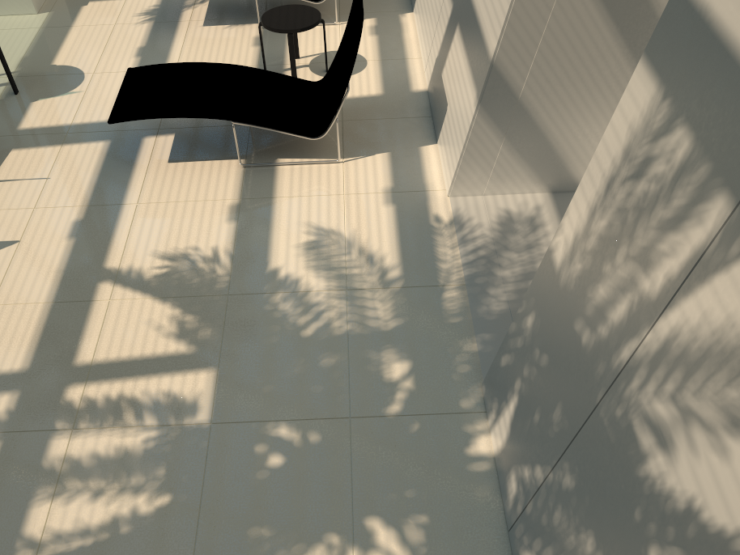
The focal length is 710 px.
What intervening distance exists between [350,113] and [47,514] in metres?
4.45

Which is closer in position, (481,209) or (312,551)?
(312,551)

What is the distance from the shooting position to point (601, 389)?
282 centimetres

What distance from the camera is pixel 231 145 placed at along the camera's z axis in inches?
253

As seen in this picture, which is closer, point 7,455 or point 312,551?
point 312,551

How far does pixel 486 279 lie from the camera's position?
5.00 m

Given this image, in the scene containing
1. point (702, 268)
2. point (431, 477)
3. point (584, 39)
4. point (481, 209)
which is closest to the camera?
point (702, 268)

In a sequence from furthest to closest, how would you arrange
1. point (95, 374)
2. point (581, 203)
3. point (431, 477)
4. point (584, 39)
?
point (584, 39), point (95, 374), point (431, 477), point (581, 203)

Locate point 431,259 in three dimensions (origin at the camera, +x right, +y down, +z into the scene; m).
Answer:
(0.44, -0.12, 5.18)

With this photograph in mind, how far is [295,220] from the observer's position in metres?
5.57

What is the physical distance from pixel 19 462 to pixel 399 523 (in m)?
2.20

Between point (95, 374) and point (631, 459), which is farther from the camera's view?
point (95, 374)

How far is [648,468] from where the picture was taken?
2388 mm

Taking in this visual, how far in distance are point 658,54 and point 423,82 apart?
4456 millimetres

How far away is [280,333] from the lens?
463cm

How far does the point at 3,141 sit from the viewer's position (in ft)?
21.5

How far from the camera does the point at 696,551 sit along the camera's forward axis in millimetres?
2056

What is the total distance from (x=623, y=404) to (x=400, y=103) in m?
4.76

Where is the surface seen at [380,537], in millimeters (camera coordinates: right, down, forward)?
(54, 1326, 3463)

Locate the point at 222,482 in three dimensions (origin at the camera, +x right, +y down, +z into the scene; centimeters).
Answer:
(-81, 112, 374)

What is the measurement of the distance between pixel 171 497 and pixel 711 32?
10.4ft

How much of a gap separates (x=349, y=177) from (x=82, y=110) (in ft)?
9.13

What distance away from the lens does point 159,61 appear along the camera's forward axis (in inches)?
302
